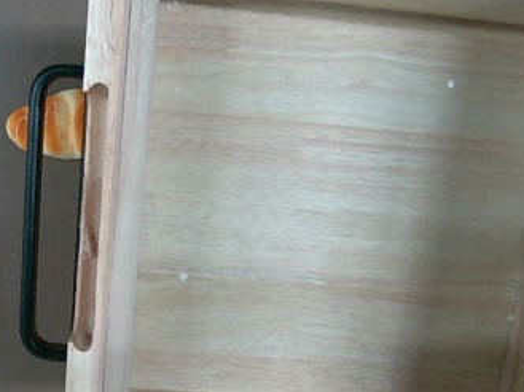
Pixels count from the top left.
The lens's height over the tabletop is 61 cm.
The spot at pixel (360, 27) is 22 cm above the tabletop.
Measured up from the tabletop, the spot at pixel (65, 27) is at 0 cm.
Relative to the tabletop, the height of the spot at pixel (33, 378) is 0 cm.
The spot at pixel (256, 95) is 22 cm above the tabletop.
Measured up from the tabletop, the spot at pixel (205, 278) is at 21 cm.
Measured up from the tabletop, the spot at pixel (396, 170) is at 21 cm.
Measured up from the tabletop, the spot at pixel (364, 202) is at 21 cm.
